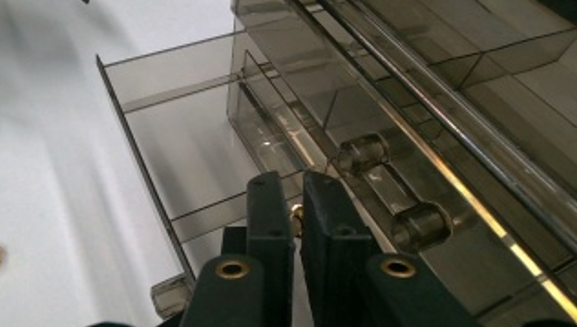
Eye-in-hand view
Along the camera's viewing axis, the spot at [272, 134] is 186 mm out.
Along the camera's viewing axis, the spot at [227, 63] is 189 mm out.
Along the camera's viewing axis, the spot at [4, 247] is 161 mm out.
Along the camera's viewing axis, the spot at [353, 326] is 76 mm out.
Along the camera's viewing axis, the spot at [406, 183] is 109 mm out.
